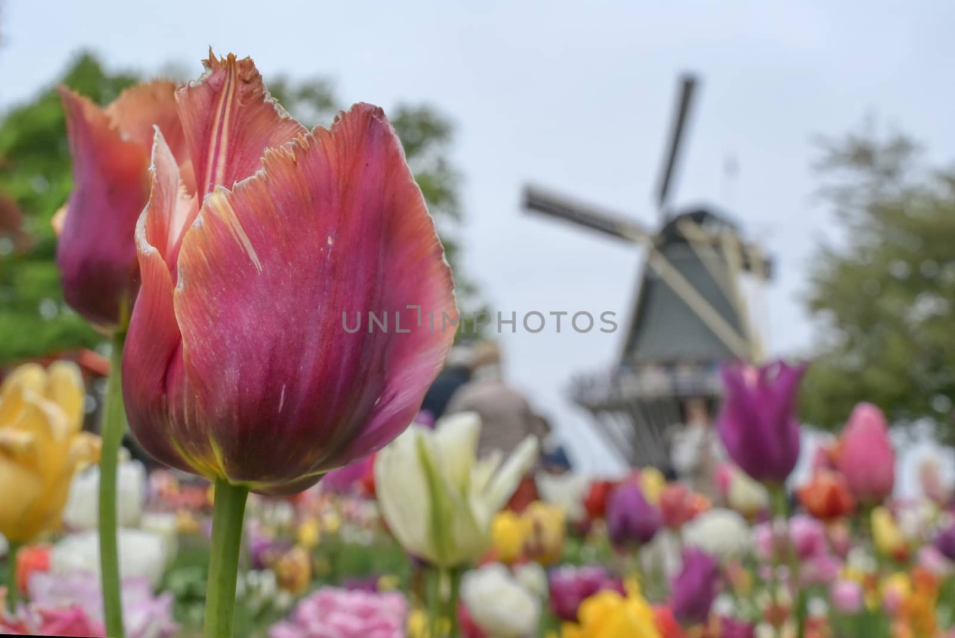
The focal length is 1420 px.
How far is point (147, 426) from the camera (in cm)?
39.4
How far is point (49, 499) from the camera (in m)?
0.469
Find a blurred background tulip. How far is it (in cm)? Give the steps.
Location: (109, 195)
Edges: (88, 319), (130, 88)
Apparent size = √((130 - 88)² + (319 - 88)²) = 235 px
True size ≈ 7.3 cm
Depth = focal length · true size / apparent size = 1420 · 7.3 / 235 = 44.1 cm
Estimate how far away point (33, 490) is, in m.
0.466
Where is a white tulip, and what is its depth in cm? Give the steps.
Location: (445, 489)
Edges: (396, 537), (535, 438)
Apparent size = √((535 - 396)² + (537 - 438)²) = 171 px
True size ≈ 6.2 cm
Depth = focal length · true size / apparent size = 1420 · 6.2 / 171 = 51.5 cm
